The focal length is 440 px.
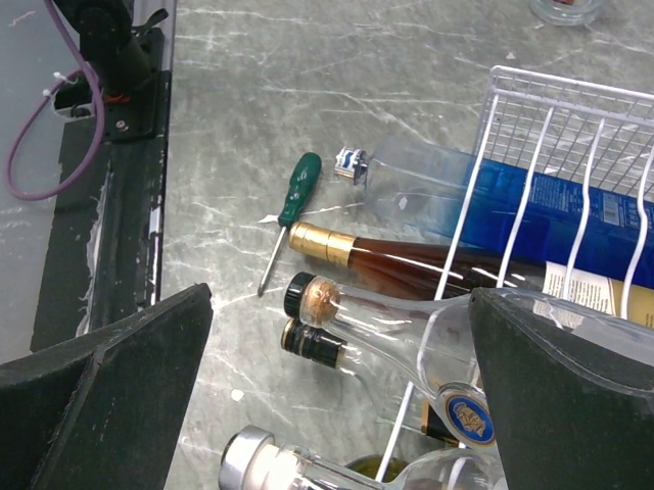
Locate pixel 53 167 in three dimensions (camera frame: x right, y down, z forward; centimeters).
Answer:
(-31.9, -9.0, 53.5)

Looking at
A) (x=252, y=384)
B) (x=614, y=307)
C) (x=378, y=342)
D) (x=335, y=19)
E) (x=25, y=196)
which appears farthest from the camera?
(x=335, y=19)

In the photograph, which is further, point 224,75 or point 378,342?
point 224,75

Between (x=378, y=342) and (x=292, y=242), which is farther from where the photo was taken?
(x=292, y=242)

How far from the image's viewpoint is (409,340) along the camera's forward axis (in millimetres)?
231

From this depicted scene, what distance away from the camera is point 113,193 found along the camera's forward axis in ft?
1.67

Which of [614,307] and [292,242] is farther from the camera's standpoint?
[292,242]

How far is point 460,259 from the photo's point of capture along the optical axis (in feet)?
1.18

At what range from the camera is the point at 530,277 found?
0.33 m

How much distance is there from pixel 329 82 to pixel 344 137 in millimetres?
93

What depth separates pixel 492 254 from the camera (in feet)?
1.18

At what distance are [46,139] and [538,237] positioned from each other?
0.57 meters

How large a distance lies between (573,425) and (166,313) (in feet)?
0.32

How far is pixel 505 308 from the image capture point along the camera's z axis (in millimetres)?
114

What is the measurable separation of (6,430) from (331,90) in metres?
0.53

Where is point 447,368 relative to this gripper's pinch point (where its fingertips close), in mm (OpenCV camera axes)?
(55, 42, 64)

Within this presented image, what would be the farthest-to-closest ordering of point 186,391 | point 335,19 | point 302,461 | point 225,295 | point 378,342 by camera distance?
point 335,19 > point 225,295 > point 378,342 > point 302,461 > point 186,391

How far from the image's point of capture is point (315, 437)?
0.37m

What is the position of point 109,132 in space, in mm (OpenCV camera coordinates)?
(-258, -135, 543)

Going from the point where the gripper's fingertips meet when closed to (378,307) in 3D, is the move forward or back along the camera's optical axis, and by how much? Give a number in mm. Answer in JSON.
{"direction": "forward", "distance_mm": 102}

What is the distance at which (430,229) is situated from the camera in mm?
413

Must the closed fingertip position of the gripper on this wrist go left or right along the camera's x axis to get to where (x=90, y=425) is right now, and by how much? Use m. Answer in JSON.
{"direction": "left", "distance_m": 0.049}

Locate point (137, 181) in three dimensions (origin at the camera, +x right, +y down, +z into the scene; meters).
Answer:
(-0.214, -0.072, 0.514)

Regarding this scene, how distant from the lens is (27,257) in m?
0.48

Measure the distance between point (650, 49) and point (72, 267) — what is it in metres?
0.72

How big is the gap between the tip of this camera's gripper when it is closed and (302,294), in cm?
11.0

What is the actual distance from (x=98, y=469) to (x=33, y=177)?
0.55 m
